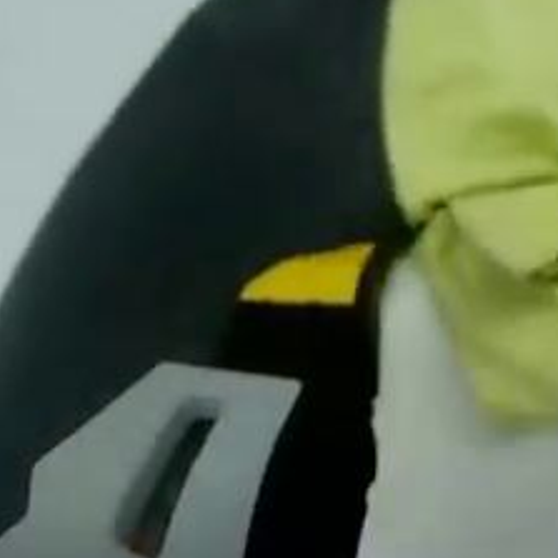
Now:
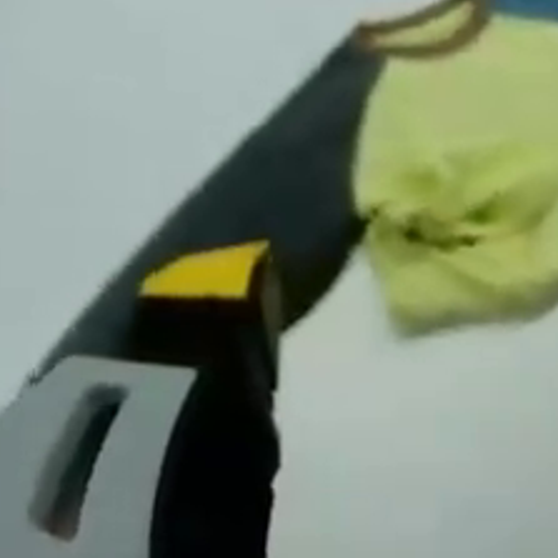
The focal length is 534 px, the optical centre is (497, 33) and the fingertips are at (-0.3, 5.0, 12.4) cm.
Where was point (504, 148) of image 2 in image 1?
out of view
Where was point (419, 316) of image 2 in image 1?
[507, 402]
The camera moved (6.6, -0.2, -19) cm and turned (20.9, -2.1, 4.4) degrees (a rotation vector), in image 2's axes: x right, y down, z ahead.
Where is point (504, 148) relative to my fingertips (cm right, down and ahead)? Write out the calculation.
Same point in image 1: out of view, so can't triangulate
Depth by eye ≈ 36.6 cm
Right of the camera = (x - centre x) × depth / focal length = (504 - 497) × 36.6 / 534 = 0.5 cm
Down from the camera = (y - centre y) × depth / focal length = (148 - 33) × 36.6 / 534 = 7.9 cm
Offset = (right, down, depth) - fingertips = (0.5, 7.9, 36.6) - (-0.3, 5.0, 12.4) = (0.8, 2.9, 24.2) cm
Between the fingers? no
